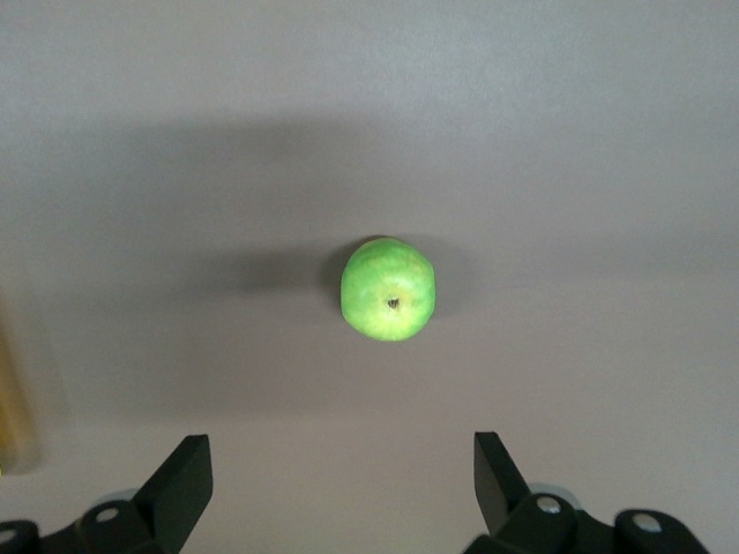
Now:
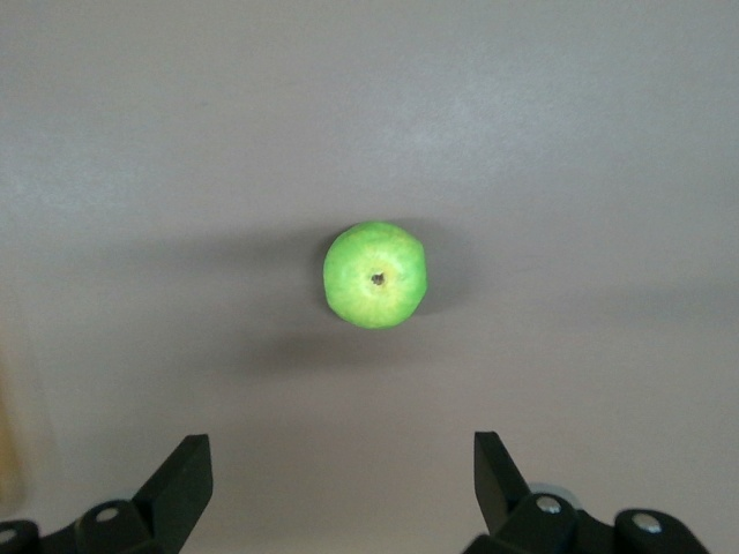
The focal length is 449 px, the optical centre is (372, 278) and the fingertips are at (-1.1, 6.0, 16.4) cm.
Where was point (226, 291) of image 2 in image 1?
[245, 300]
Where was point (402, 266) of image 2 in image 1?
[417, 293]
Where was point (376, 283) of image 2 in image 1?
[391, 306]
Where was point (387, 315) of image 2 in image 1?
[399, 334]
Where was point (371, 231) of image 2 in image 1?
[390, 258]
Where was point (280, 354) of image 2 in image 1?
[291, 353]
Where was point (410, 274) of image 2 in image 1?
[423, 300]
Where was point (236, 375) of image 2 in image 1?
[246, 374]
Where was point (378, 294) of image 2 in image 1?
[392, 317]
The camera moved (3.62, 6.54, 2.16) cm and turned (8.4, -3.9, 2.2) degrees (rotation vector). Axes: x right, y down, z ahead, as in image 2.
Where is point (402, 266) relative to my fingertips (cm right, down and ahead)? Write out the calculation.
Same point in image 1: (417, 293)
Lens distortion: small
Without the rotation = (417, 293) rotated by (-8.4, 3.9, -2.2) degrees = (451, 358)
Parallax in y = 358 - 266 = 92 px
Pixels from centre = 358 - 278 = 80 px
Depth = (focal length × move down - pixels from centre × move ahead) / parallax = (449 × 6.54 - 80 × 2.16) / 92 = (2936.46 - 172.8) / 92 = 2763.66 / 92 = 30.0 cm
Right of the camera = (x - centre x) × depth / focal length = (402 - 372) × 30.0 / 449 = 2.0 cm
Down from the camera = (y - centre y) × depth / focal length = (266 - 278) × 30.0 / 449 = -0.8 cm
From the fingertips = (right, down, depth) - fingertips = (2.0, -0.8, 30.0) - (-1.1, 6.0, 16.4) = (3.1, -6.8, 13.6) cm
Between the fingers? no
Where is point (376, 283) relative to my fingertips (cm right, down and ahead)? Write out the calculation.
Same point in image 1: (391, 306)
Lens distortion: small
Without the rotation = (391, 306) rotated by (-8.4, 3.9, -2.2) degrees = (425, 372)
Parallax in y = 372 - 283 = 89 px
Pixels from centre = 372 - 278 = 94 px
Depth = (focal length × move down - pixels from centre × move ahead) / parallax = (449 × 6.54 - 94 × 2.16) / 89 = (2936.46 - 203.04) / 89 = 2733.42 / 89 = 30.7 cm
Right of the camera = (x - centre x) × depth / focal length = (376 - 372) × 30.7 / 449 = 0.3 cm
Down from the camera = (y - centre y) × depth / focal length = (283 - 278) × 30.7 / 449 = 0.3 cm
From the fingertips = (right, down, depth) - fingertips = (0.3, 0.3, 30.7) - (-1.1, 6.0, 16.4) = (1.4, -5.7, 14.3) cm
Between the fingers? no
